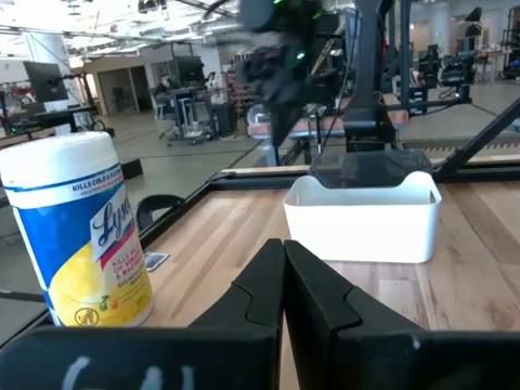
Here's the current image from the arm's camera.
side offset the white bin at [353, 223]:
right: 10.8 centimetres
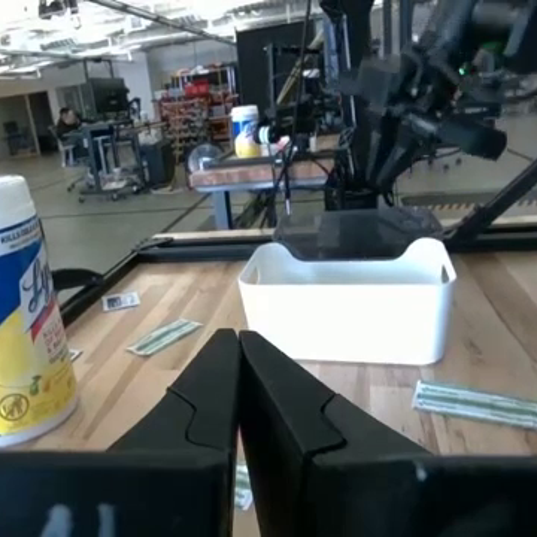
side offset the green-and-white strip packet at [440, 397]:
right: 18.0 centimetres
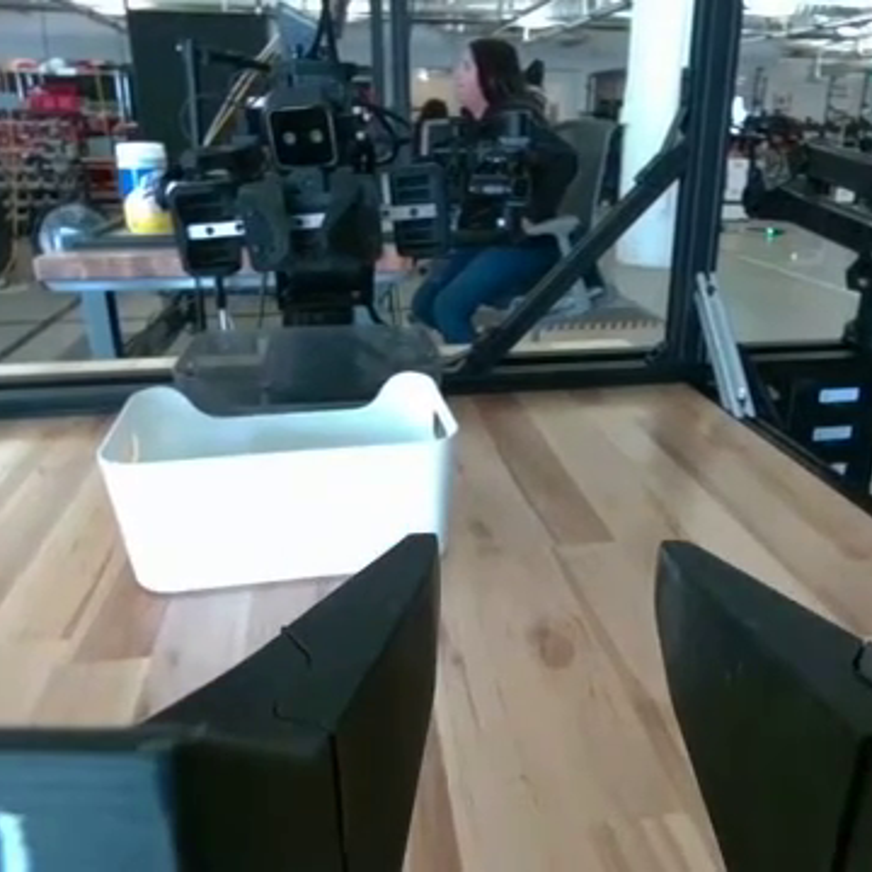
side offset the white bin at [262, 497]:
left: 13.6 centimetres
